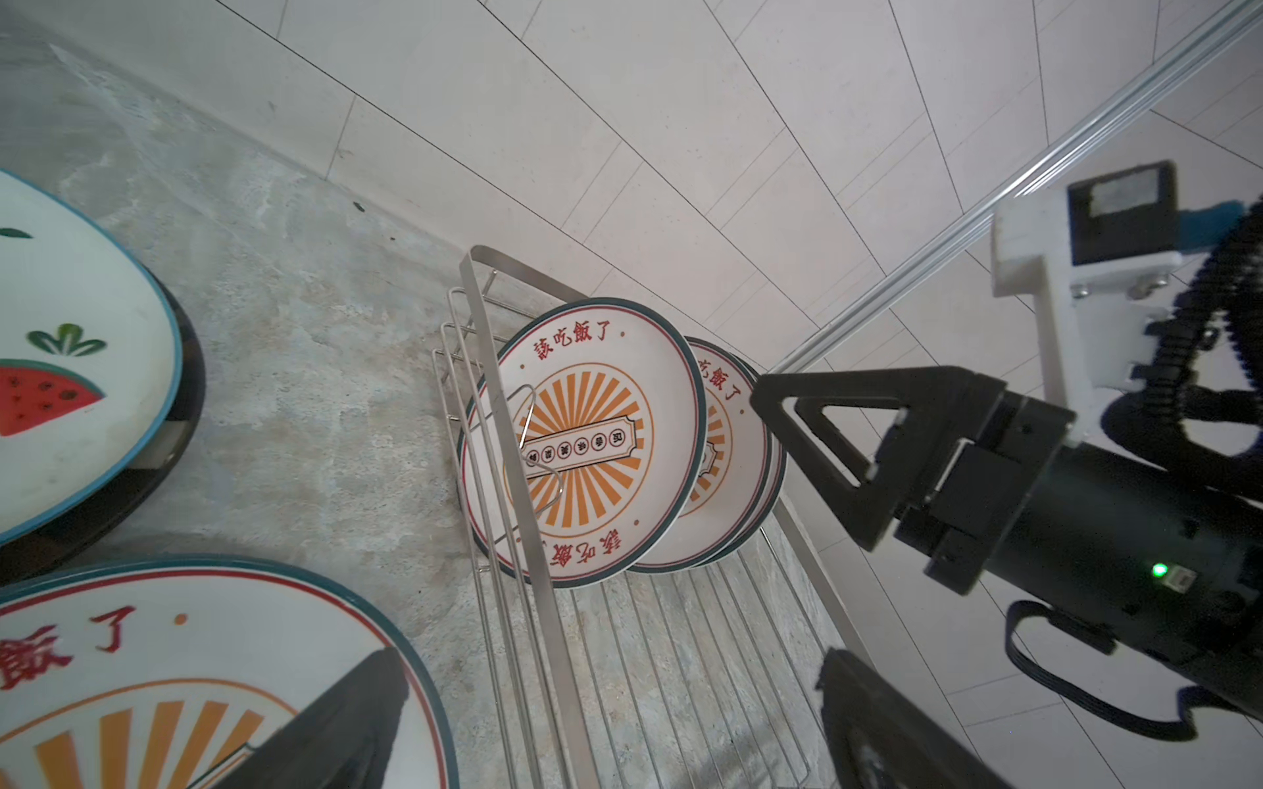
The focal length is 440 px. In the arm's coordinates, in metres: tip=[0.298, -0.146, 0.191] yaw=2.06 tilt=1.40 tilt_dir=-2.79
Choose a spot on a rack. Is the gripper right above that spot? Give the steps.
Rack: at (651, 678)
Going straight down, the gripper lands: below the picture
Gap right in the picture ≈ 0.199 m
Gap up in the picture ≈ 0.109 m
Picture right, in the arm's axes = (cos(yaw), sin(yaw)) = (cos(2.06), sin(2.06)) = (-0.470, 0.883)
Picture up, in the arm's axes = (-sin(yaw), cos(yaw)) = (-0.883, -0.470)
Move = gap right × picture right + gap up × picture up = 0.199 × (-0.470, 0.883) + 0.109 × (-0.883, -0.470) = (-0.190, 0.124) m
New position = tip + move = (0.298, -0.146) + (-0.190, 0.124) = (0.108, -0.022) m
Length of the move = √((-0.190)² + 0.124²) = 0.227 m
Lined up (within 0.02 m)? 0.227 ≥ 0.02, so no
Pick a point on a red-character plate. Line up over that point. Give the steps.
Red-character plate: at (721, 505)
Going straight down, the gripper lands: below the picture
Gap right in the picture ≈ 0.158 m
Gap up in the picture ≈ 0.169 m
Picture right, in the arm's axes = (cos(yaw), sin(yaw)) = (cos(2.06), sin(2.06)) = (-0.470, 0.883)
Picture up, in the arm's axes = (-sin(yaw), cos(yaw)) = (-0.883, -0.470)
Move = gap right × picture right + gap up × picture up = 0.158 × (-0.470, 0.883) + 0.169 × (-0.883, -0.470) = (-0.223, 0.060) m
New position = tip + move = (0.298, -0.146) + (-0.223, 0.060) = (0.075, -0.086) m
Length of the move = √((-0.223)² + 0.060²) = 0.231 m
Already lined up (within 0.02 m)? 0.231 ≥ 0.02, so no
